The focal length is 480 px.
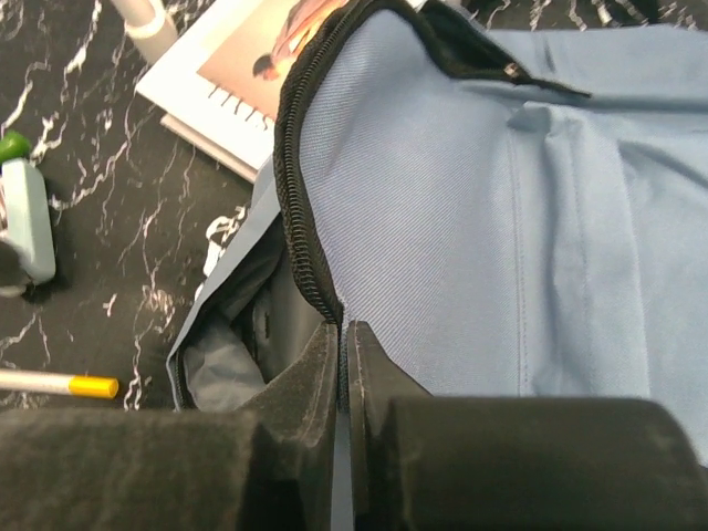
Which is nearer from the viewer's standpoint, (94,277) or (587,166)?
(587,166)

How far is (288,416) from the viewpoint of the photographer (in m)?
0.078

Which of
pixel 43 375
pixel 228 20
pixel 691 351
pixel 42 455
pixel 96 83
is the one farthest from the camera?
pixel 96 83

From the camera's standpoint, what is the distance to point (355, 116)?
0.660ft

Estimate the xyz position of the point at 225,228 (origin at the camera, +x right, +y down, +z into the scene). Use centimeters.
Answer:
(-9.9, -2.8, 36.8)

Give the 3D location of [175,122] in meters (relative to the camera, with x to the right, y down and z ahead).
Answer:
(-0.149, -0.120, 0.400)

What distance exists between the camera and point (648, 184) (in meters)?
0.309

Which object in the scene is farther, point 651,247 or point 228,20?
point 228,20

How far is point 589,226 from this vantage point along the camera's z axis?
0.294 metres

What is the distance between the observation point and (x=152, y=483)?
31 millimetres

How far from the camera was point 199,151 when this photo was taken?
0.392 metres

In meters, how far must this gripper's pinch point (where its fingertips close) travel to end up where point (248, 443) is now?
0.108

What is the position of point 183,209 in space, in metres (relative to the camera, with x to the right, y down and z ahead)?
(-0.135, -0.044, 0.376)

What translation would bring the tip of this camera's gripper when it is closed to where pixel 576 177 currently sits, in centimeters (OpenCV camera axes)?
(15.0, -7.5, 15.5)

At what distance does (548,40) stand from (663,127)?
101 mm

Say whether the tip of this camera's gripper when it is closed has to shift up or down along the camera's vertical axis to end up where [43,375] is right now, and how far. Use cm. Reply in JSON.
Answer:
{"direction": "down", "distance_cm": 5.9}

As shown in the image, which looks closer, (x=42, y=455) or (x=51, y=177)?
(x=42, y=455)

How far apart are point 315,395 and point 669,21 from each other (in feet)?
1.513

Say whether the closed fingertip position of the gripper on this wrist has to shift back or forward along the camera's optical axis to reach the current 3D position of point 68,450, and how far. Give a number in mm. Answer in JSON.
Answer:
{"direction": "back", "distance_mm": 117}

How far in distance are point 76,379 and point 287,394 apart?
30.6 cm

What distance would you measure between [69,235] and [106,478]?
1.340 ft

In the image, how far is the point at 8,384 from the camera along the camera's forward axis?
1.105ft

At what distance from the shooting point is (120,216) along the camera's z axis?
38.0 cm

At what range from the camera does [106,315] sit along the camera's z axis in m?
0.353

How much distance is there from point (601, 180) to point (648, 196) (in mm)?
35

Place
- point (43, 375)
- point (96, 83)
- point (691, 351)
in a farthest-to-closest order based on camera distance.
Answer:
point (96, 83), point (43, 375), point (691, 351)
